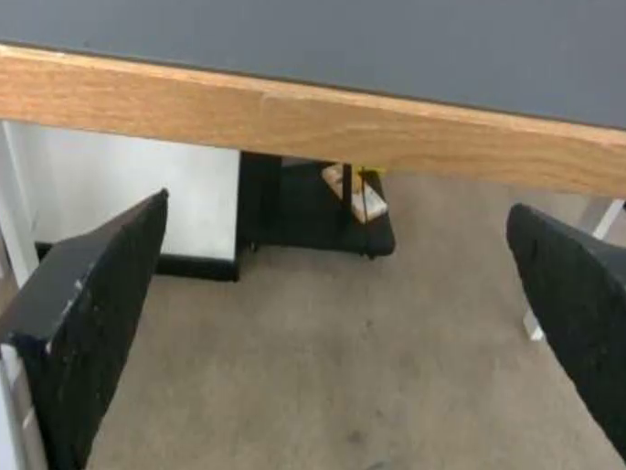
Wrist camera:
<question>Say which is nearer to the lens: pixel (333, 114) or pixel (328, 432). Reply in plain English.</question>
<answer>Pixel (333, 114).</answer>
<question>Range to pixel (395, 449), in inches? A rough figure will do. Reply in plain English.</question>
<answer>Pixel (395, 449) sits about 36 inches away.</answer>
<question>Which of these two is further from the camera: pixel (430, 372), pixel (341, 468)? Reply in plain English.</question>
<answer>Pixel (430, 372), it's more distant.</answer>
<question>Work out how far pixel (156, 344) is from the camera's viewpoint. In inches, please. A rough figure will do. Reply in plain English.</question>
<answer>Roughly 39 inches from the viewpoint.</answer>
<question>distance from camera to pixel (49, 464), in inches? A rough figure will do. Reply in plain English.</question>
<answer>It's about 3 inches away.</answer>
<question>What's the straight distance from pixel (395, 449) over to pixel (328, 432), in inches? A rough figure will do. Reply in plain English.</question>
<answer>About 5 inches.</answer>
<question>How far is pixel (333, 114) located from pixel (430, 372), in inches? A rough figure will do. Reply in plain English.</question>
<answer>Looks like 38 inches.</answer>
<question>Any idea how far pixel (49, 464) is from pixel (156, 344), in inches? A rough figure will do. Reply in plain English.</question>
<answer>Looks like 38 inches.</answer>
